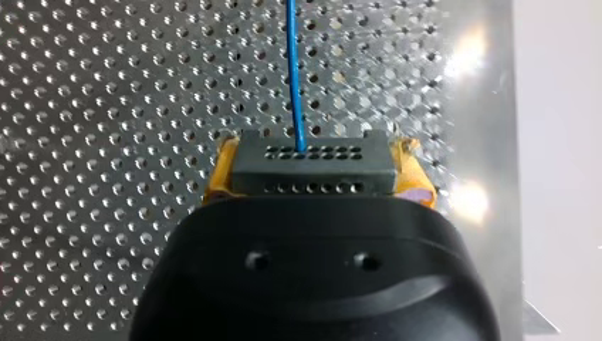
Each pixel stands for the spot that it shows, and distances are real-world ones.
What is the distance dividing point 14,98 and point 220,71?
0.557 ft

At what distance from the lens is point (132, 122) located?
34.1cm

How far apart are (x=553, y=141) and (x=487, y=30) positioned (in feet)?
0.325

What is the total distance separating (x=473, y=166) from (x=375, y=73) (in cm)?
10.4

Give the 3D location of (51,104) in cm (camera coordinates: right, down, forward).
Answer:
(-20.0, -5.7, 34.4)

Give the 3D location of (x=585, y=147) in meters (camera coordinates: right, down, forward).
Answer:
(0.220, -0.022, 0.328)

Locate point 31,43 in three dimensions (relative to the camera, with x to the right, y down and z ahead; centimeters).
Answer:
(-21.6, -10.6, 34.3)

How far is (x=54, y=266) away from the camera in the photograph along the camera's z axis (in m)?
0.350

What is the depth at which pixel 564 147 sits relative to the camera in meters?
0.329

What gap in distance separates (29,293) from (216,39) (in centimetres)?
25.8

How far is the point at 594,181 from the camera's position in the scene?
330mm

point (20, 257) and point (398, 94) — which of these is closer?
point (398, 94)

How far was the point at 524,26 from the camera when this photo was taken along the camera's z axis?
0.326 m

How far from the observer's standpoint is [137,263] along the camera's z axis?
1.127 ft

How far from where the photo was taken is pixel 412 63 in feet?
1.069

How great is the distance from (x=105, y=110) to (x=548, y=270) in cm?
37.5

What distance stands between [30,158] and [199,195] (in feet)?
0.466

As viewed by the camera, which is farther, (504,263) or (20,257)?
(20,257)

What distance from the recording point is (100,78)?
1.125 feet

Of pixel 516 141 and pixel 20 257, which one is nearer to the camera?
pixel 516 141

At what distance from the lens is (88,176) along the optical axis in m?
0.344
